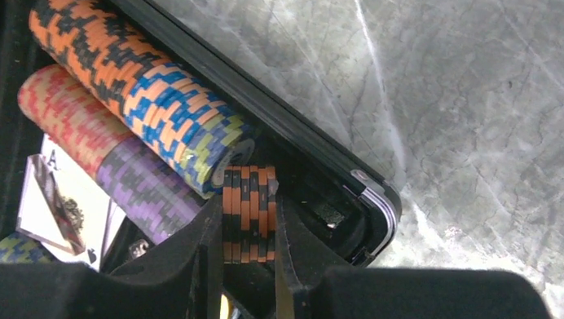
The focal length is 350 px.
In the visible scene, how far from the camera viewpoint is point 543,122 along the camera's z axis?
0.435 feet

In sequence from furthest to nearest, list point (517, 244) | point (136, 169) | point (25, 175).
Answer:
1. point (25, 175)
2. point (136, 169)
3. point (517, 244)

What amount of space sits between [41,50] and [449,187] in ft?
0.704

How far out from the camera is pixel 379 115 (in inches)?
6.15

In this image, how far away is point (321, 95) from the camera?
6.49 inches

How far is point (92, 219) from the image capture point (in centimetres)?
21.7

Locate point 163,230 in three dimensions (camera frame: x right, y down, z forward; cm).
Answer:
(-5.6, 3.3, 16.3)

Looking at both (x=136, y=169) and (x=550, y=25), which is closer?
(x=550, y=25)

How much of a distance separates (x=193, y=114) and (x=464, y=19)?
0.111 metres

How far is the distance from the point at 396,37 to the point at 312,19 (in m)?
0.038

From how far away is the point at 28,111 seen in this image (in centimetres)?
18.7

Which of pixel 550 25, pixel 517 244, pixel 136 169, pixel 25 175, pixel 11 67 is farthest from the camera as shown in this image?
pixel 25 175

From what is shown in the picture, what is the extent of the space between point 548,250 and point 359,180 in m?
0.081

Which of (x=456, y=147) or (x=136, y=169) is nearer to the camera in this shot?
(x=456, y=147)

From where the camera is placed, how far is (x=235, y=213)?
0.133 metres

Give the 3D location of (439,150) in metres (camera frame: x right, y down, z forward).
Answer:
(0.065, -0.004, 0.149)

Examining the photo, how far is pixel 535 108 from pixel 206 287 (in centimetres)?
13.0

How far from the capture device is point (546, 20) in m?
0.125

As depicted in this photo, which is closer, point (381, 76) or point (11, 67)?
point (381, 76)

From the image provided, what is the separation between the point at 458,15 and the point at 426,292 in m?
0.134

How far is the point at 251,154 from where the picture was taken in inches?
6.39

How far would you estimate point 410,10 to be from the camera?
0.466ft

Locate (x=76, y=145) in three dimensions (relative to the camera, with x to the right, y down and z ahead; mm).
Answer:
(-106, -7, 176)
